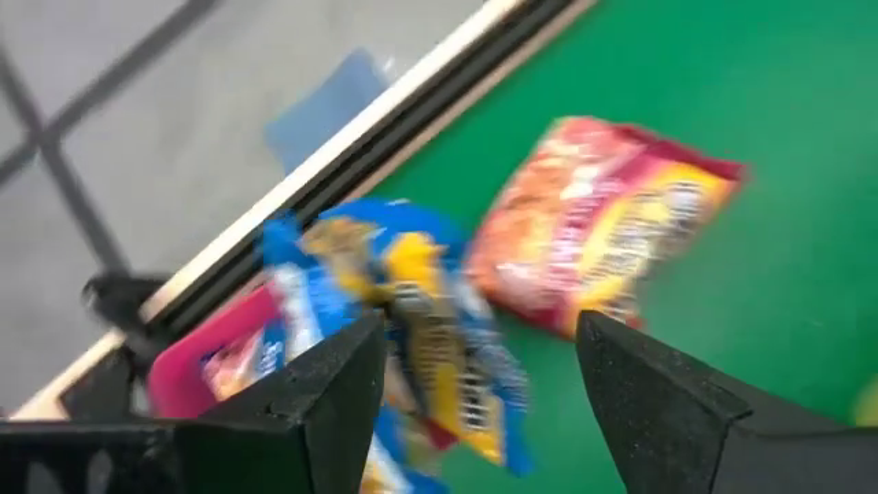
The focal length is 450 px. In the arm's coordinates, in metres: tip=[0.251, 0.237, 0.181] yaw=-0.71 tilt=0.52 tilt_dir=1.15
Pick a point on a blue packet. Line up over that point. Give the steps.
Blue packet: at (413, 323)
Where the gripper would land: (505, 320)
Error right in the image ≈ -0.035 m
Error up in the image ≈ 0.000 m
Image right, in the arm's axes = (cos(yaw), sin(yaw)) = (cos(-0.71), sin(-0.71)) = (0.758, -0.652)
Image up, in the arm's axes = (-sin(yaw), cos(yaw)) = (0.652, 0.758)
Move = error right × image right + error up × image up = -0.035 × (0.758, -0.652) + 0.000 × (0.652, 0.758) = (-0.027, 0.023) m
Goal = tip + move = (0.251, 0.237) + (-0.027, 0.023) = (0.224, 0.260) m
Length of the move = √((-0.027)² + 0.023²) = 0.035 m
Already lined up (within 0.02 m)? 0.035 ≥ 0.02, so no
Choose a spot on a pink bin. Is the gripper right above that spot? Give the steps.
Pink bin: at (207, 349)
Where the gripper would land: (505, 320)
Error right in the image ≈ -0.180 m
Error up in the image ≈ -0.018 m
Image right, in the arm's axes = (cos(yaw), sin(yaw)) = (cos(-0.71), sin(-0.71)) = (0.758, -0.652)
Image up, in the arm's axes = (-sin(yaw), cos(yaw)) = (0.652, 0.758)
Move = error right × image right + error up × image up = -0.180 × (0.758, -0.652) + (-0.018) × (0.652, 0.758) = (-0.148, 0.104) m
Goal = tip + move = (0.251, 0.237) + (-0.148, 0.104) = (0.103, 0.341) m
Length of the move = √((-0.148)² + 0.104²) = 0.181 m
Lined up (within 0.02 m)? 0.181 ≥ 0.02, so no
